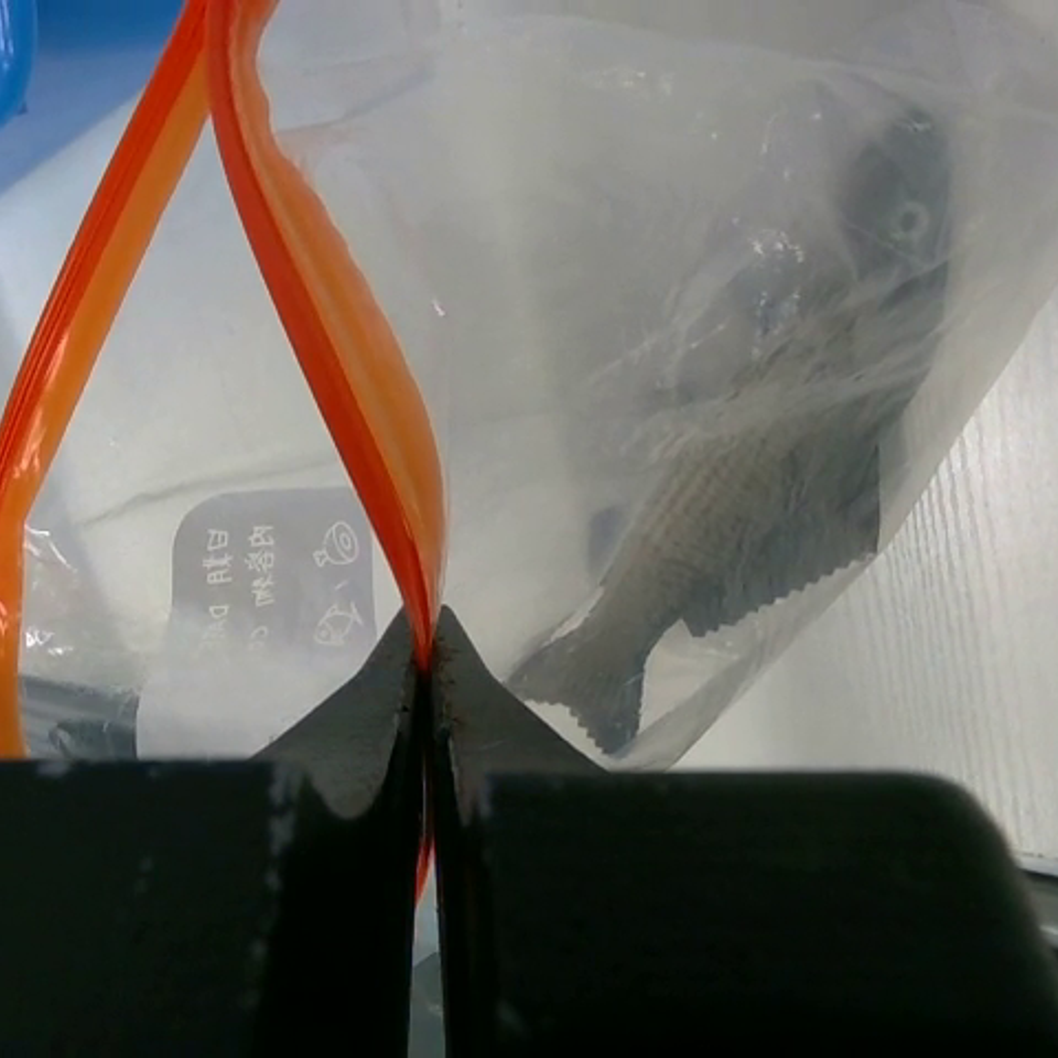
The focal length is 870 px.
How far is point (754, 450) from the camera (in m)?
0.31
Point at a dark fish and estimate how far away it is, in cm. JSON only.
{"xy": [763, 505], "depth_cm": 31.4}
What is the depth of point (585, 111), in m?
0.30
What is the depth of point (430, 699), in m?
0.11
